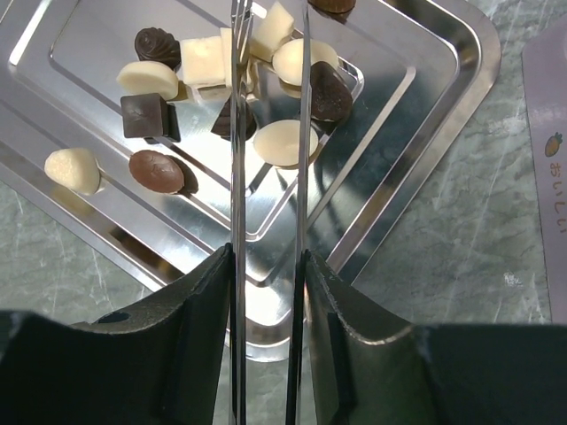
So, is the dark brown chocolate at pixel (156, 44) currently right of my fingers?
[a] No [b] Yes
a
is the tray at pixel (420, 65) right of your jaws?
[a] Yes [b] No
a
